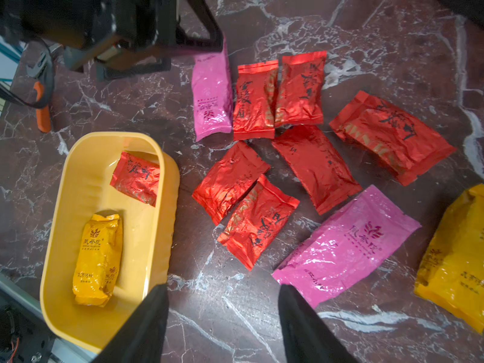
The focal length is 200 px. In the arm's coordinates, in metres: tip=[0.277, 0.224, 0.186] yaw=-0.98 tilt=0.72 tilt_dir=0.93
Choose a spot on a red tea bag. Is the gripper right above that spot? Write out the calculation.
Red tea bag: pixel (262, 213)
Where the gripper would land: (258, 253)
Offset right in the picture ≈ 0.005 m
Offset up in the picture ≈ 0.042 m
Picture right, in the arm's axes = (cos(yaw), sin(yaw)) = (cos(-0.98), sin(-0.98)) = (0.557, -0.830)
Picture up, in the arm's axes = (-sin(yaw), cos(yaw)) = (0.830, 0.557)
Move = offset right * picture right + offset up * picture up = 0.005 * (0.557, -0.830) + 0.042 * (0.830, 0.557) = (0.038, 0.019) m
Target = tip + move = (0.277, 0.224) + (0.038, 0.019) = (0.315, 0.243) m
Length of the move = sqrt(0.038^2 + 0.019^2) = 0.042 m
Lined up (within 0.02 m)? 0.042 >= 0.02, so no
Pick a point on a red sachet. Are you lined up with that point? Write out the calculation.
Red sachet: pixel (409, 146)
Where the gripper would land: (258, 253)
Offset right in the picture ≈ 0.154 m
Offset up in the picture ≈ 0.104 m
Picture right, in the arm's axes = (cos(yaw), sin(yaw)) = (cos(-0.98), sin(-0.98)) = (0.557, -0.830)
Picture up, in the arm's axes = (-sin(yaw), cos(yaw)) = (0.830, 0.557)
Move = offset right * picture right + offset up * picture up = 0.154 * (0.557, -0.830) + 0.104 * (0.830, 0.557) = (0.172, -0.070) m
Target = tip + move = (0.277, 0.224) + (0.172, -0.070) = (0.449, 0.154) m
Length of the move = sqrt(0.172^2 + (-0.070)^2) = 0.186 m
Lined up (within 0.02 m)? 0.186 >= 0.02, so no
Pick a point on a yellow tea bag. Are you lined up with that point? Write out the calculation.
Yellow tea bag: pixel (101, 246)
Where the gripper would land: (258, 253)
Offset right in the picture ≈ -0.222 m
Offset up in the picture ≈ 0.000 m
Picture right, in the arm's axes = (cos(yaw), sin(yaw)) = (cos(-0.98), sin(-0.98)) = (0.557, -0.830)
Picture up, in the arm's axes = (-sin(yaw), cos(yaw)) = (0.830, 0.557)
Move = offset right * picture right + offset up * picture up = -0.222 * (0.557, -0.830) + 0.000 * (0.830, 0.557) = (-0.124, 0.184) m
Target = tip + move = (0.277, 0.224) + (-0.124, 0.184) = (0.153, 0.408) m
Length of the move = sqrt((-0.124)^2 + 0.184^2) = 0.222 m
Lined up (within 0.02 m)? 0.222 >= 0.02, so no
